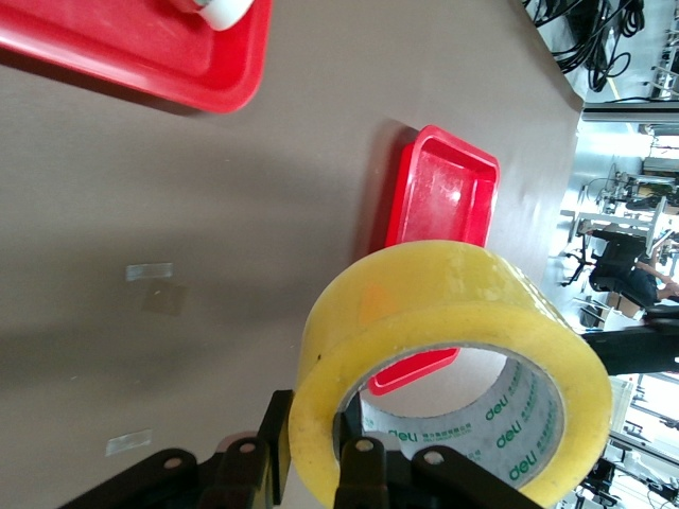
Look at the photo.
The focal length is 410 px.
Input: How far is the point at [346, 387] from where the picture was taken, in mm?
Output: 133
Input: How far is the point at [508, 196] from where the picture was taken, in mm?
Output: 793
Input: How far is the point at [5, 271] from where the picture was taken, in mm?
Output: 228
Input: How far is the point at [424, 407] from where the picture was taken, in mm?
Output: 723
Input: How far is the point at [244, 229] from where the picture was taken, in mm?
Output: 345
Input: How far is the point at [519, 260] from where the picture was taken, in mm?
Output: 935
